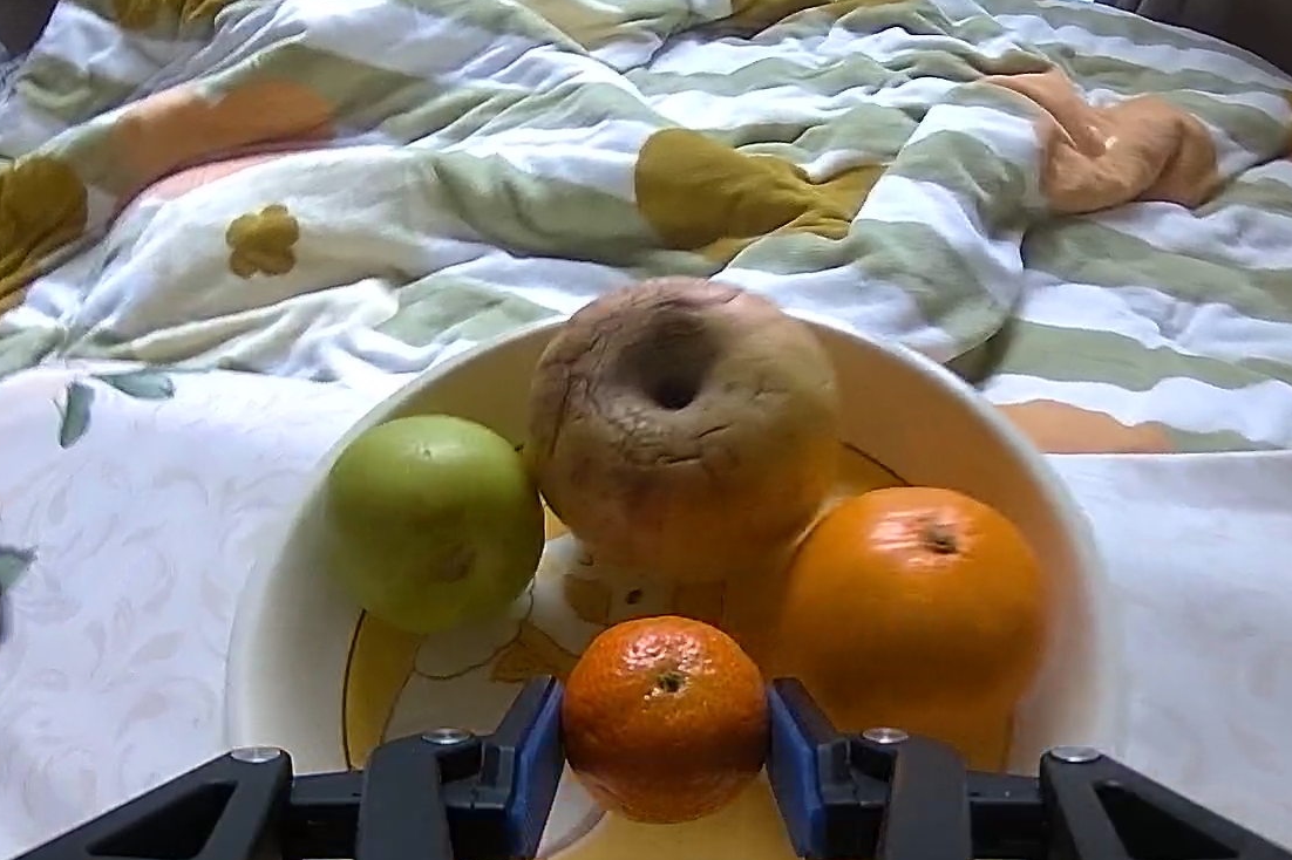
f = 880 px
Of the wrinkled brown apple at column 681, row 407 and the green apple at column 434, row 507, the more compact one in real life is the green apple.
toward the orange at column 661, row 703, the camera-relative depth direction for the wrinkled brown apple at column 681, row 407: closer
direction to move the orange at column 661, row 703 to reach the green apple at column 434, row 507, left or right: left
The orange at column 661, row 703 is the target; the vertical direction the wrinkled brown apple at column 681, row 407 needs to travel in the image is down.
If the wrinkled brown apple at column 681, row 407 were picked up and set down at the green apple at column 434, row 507, it would have traveled across the image to the left.
